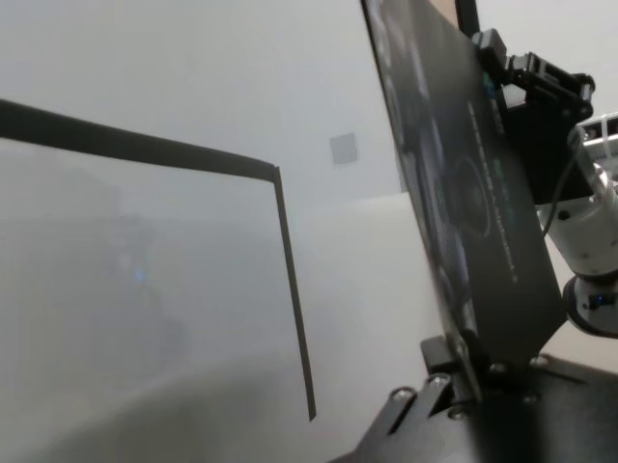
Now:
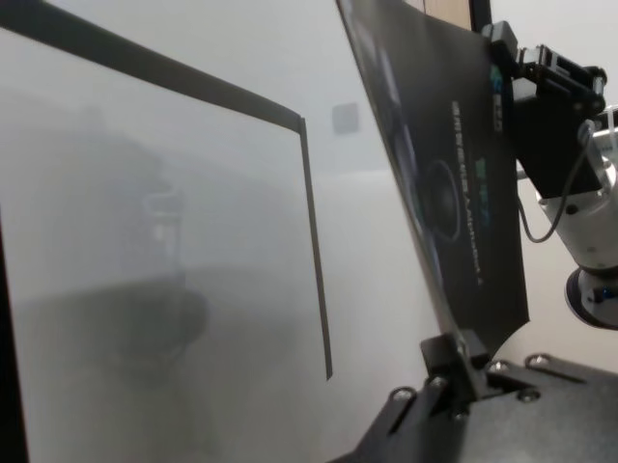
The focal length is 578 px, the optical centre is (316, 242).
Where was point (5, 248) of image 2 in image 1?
out of view
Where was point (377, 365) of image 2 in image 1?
[366, 398]
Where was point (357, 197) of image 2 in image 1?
[339, 234]
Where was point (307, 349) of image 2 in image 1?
[287, 391]
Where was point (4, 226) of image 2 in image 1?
out of view
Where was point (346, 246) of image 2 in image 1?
[327, 284]
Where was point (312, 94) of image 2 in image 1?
[285, 142]
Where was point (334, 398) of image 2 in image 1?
[319, 437]
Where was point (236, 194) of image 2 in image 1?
[204, 249]
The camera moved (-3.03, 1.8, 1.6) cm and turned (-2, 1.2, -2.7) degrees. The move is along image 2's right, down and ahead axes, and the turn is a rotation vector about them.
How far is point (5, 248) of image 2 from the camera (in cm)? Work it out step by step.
Match in image 1: out of view, so can't triangulate
Estimated depth ~ 20.0 cm
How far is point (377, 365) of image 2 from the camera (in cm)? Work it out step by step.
Match in image 1: (366, 398)
Lens distortion: small
With the camera's turn undone = (366, 398) rotated by (2, -1.2, 2.7) degrees = (347, 378)
Shift in x = 347 - 377 = -30 px
Pixels from centre = 347 - 316 = 31 px
Depth = (focal length * move right - pixels from centre * move ahead) / shift = (578 * (-3.03) - 31 * 1.6) / (-30) = (-1751.34 - 49.6) / (-30) = -1800.94 / (-30) = 60.0 cm
